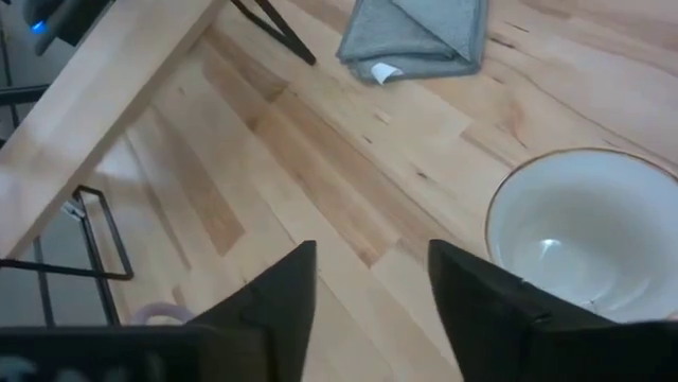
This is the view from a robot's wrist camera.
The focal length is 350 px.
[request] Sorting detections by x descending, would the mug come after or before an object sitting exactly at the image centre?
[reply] Before
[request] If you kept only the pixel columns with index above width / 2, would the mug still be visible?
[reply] Yes
